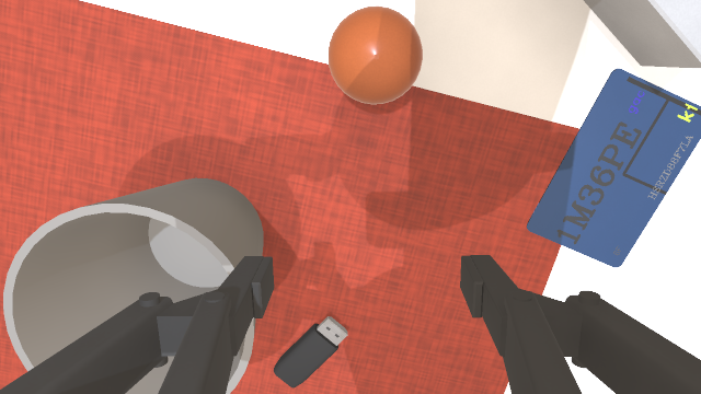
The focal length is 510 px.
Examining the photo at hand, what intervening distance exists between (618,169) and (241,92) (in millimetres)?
184

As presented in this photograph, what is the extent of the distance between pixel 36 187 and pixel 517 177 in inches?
9.37

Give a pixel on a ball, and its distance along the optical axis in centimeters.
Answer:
(375,55), 19.7 centimeters

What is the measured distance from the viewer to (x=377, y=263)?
264mm

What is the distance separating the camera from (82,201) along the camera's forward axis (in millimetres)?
258

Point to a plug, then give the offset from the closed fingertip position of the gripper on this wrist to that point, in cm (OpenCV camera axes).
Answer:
(310, 351), offset (-2.5, 5.9, 11.6)

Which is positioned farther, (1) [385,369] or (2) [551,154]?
(1) [385,369]

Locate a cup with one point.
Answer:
[127, 265]

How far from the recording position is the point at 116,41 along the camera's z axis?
0.236 m

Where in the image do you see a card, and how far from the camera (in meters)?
(618, 169), 0.247 meters

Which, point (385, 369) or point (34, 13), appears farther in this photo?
point (385, 369)

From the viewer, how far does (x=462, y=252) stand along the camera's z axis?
0.261m

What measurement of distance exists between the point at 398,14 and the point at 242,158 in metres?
0.100

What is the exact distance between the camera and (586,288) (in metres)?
0.266

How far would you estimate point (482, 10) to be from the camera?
0.230 m

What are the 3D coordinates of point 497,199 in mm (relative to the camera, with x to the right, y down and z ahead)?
(73, 1, 253)

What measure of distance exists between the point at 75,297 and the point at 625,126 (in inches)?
9.98

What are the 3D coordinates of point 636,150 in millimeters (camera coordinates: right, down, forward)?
(136, -22, 245)

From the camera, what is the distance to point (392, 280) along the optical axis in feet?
0.873

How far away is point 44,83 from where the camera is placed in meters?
0.242

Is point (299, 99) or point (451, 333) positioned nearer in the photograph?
point (299, 99)
